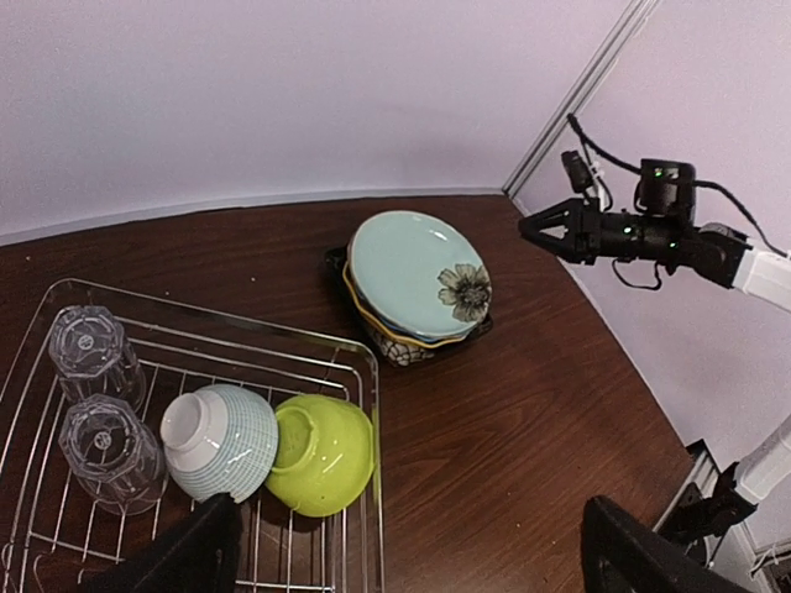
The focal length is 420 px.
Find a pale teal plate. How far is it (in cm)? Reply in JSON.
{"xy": [415, 268], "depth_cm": 54.4}
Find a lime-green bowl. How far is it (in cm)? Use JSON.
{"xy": [323, 468], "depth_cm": 30.0}
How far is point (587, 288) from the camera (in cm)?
83.9
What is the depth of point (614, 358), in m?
0.705
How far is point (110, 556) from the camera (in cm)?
24.5
